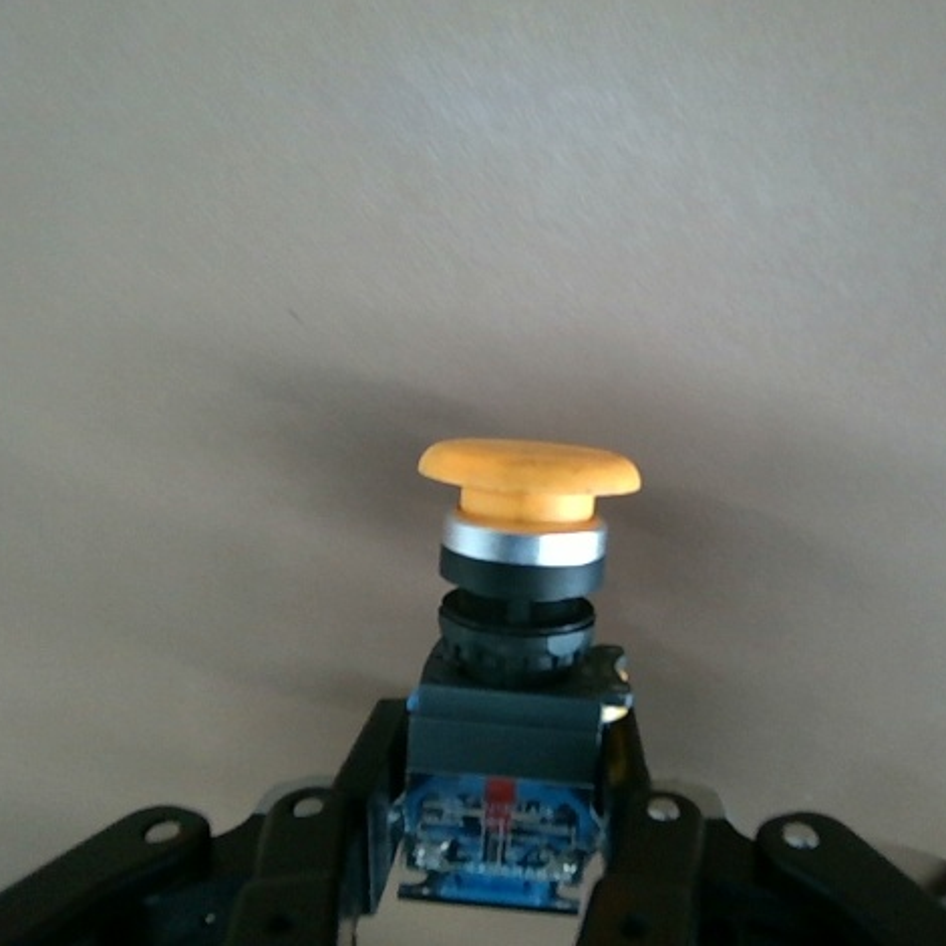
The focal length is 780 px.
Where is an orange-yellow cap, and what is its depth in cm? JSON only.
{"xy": [518, 482], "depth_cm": 12.6}
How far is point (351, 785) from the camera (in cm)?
12.5
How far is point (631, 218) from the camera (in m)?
0.164
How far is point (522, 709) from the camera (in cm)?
13.0
